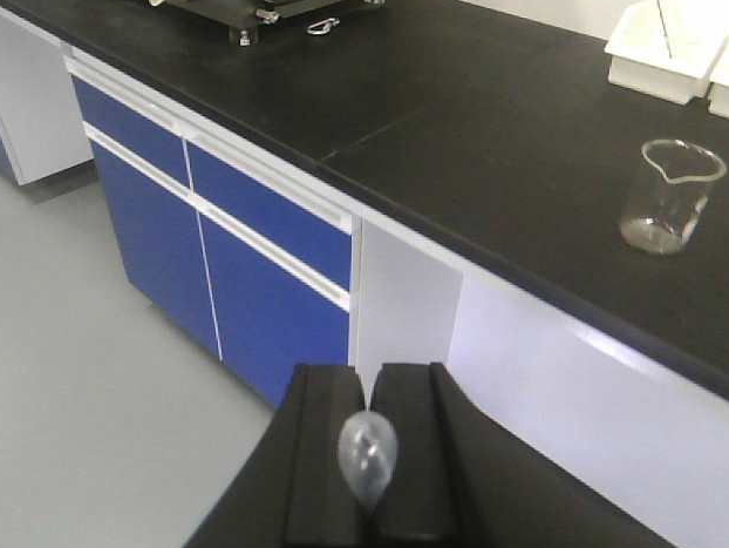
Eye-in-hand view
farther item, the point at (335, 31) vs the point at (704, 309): The point at (335, 31).
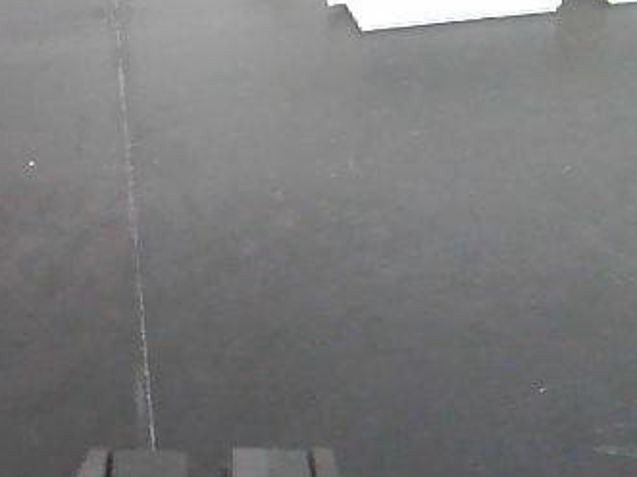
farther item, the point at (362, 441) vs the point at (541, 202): The point at (541, 202).
